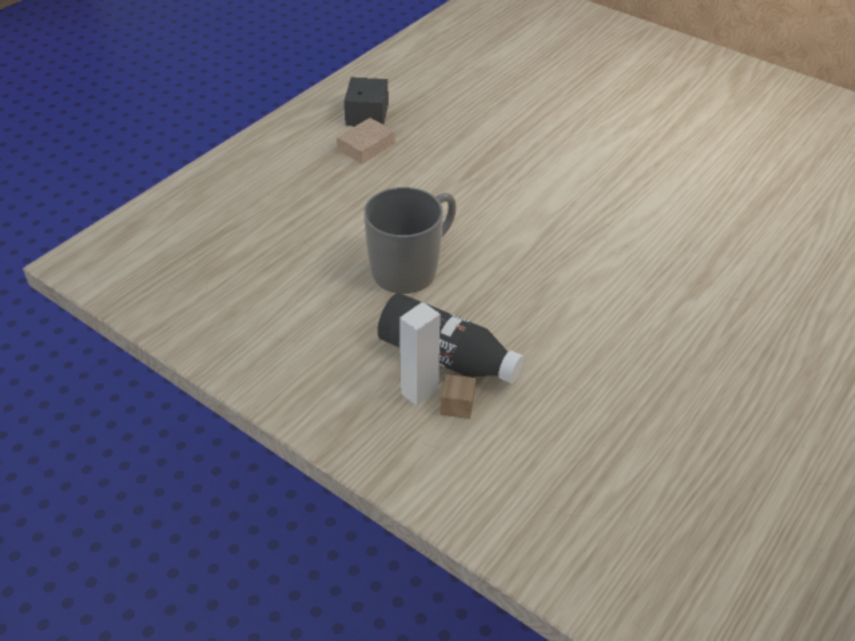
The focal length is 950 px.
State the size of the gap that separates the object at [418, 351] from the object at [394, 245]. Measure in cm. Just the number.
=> 12.0
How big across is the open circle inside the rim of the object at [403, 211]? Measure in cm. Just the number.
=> 8.0
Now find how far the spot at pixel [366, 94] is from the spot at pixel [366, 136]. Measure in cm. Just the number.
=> 7.4
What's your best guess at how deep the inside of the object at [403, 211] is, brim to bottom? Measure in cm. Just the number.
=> 8.1
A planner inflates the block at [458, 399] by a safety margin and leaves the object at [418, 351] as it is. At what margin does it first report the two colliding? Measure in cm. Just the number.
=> 0.7
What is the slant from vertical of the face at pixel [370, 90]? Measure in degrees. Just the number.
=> 90
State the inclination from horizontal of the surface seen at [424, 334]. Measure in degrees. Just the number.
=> 89
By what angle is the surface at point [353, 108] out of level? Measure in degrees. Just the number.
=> 89
